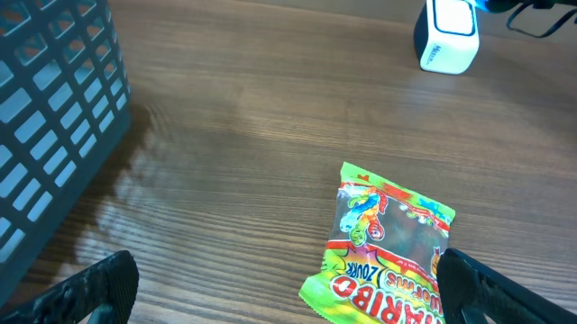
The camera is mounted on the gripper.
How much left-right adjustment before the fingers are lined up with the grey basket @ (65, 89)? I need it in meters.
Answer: It comes to 0.192 meters left.
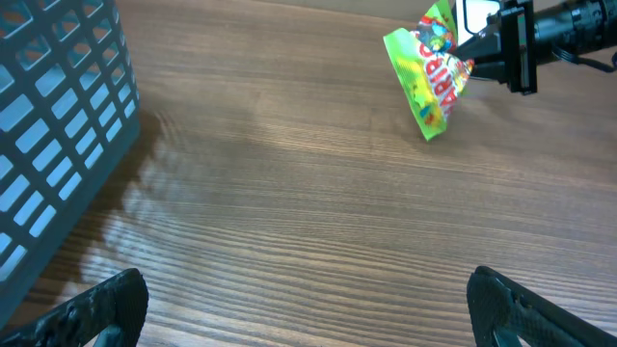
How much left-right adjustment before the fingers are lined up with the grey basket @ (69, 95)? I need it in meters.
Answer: It comes to 0.193 meters left.
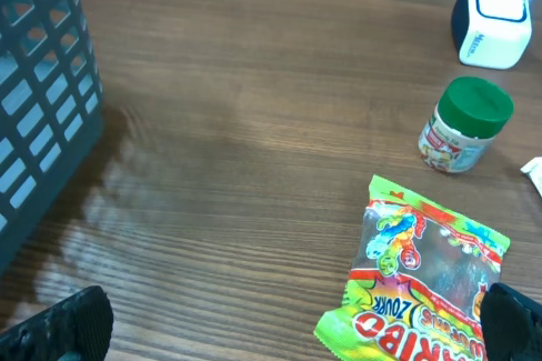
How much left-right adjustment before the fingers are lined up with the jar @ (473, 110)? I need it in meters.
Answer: It comes to 0.166 meters right.
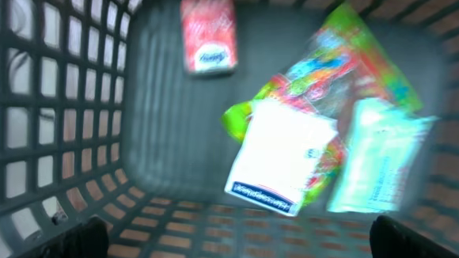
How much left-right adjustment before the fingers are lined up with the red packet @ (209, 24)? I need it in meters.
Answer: It comes to 0.032 meters left.
